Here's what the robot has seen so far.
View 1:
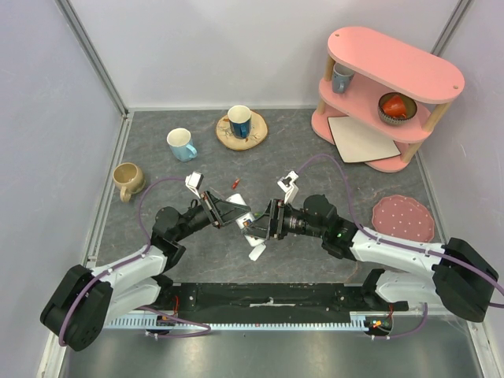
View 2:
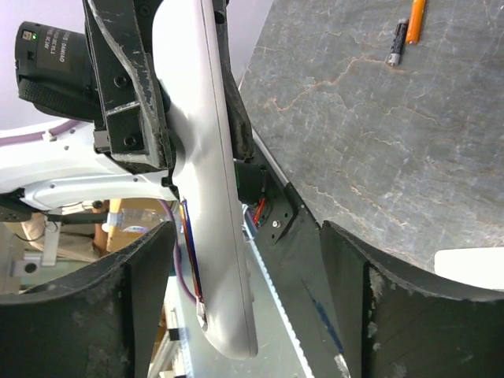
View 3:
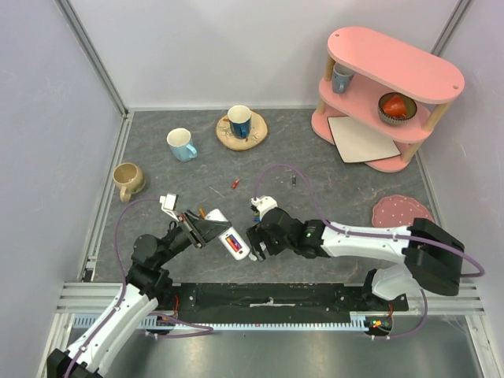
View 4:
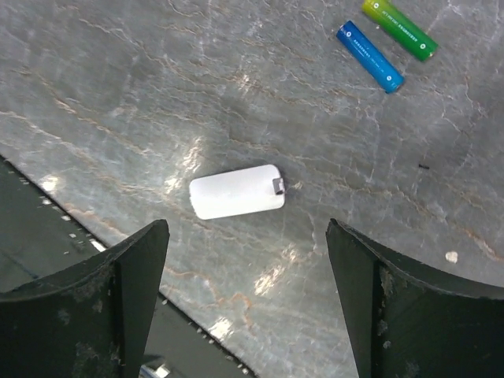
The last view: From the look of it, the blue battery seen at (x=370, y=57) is 6.2 inches from the camera.
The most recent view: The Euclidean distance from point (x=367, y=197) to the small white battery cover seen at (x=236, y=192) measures 3.1 inches.
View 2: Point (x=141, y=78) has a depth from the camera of 4.3 inches.
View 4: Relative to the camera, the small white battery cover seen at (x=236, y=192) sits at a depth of 7.5 inches.
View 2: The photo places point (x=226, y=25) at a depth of 5.8 inches.
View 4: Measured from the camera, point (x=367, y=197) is 7.1 inches away.
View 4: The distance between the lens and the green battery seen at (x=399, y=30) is 6.0 inches.
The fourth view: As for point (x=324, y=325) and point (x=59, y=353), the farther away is point (x=324, y=325).
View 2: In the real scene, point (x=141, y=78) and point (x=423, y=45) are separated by 10.8 inches, point to point.
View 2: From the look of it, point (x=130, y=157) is 5.4 inches from the camera.
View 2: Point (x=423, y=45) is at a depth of 10.9 inches.
